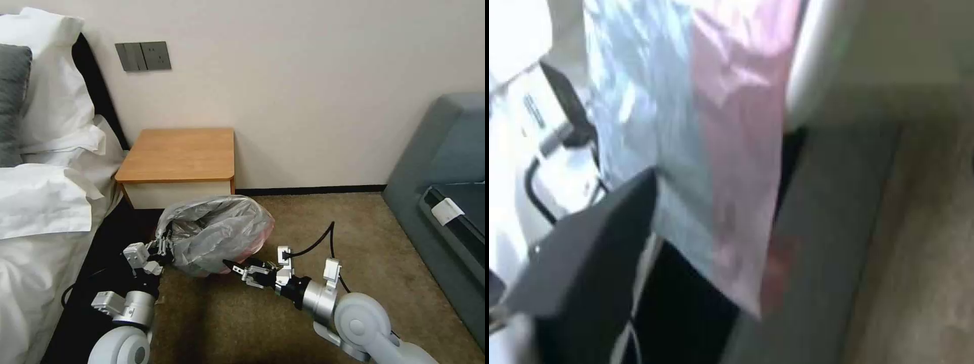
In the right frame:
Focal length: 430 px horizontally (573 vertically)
How far does the camera sit from the spot at pixel (500, 113)?
A: 39.3 inches
B: 19.7 inches
C: 9.9 inches
Answer: B
Checking: how far is the spot at pixel (843, 267) from my camera right now?
A: 15.8 inches
B: 9.4 inches
C: 26.4 inches
Answer: C
Can you measure the spot at pixel (874, 163) to the spot at pixel (741, 326)?
A: 20.4 inches
B: 35.8 inches
C: 11.6 inches
D: 6.6 inches
Answer: C
The spot at pixel (874, 163) vs the spot at pixel (559, 186): how much deeper into the scene is the first?
A: 11.7 inches
B: 17.1 inches
Answer: B
Determine whether the spot at pixel (741, 326) is positioned at a distance of less than 12 inches from the camera.
A: Yes
B: No
Answer: B
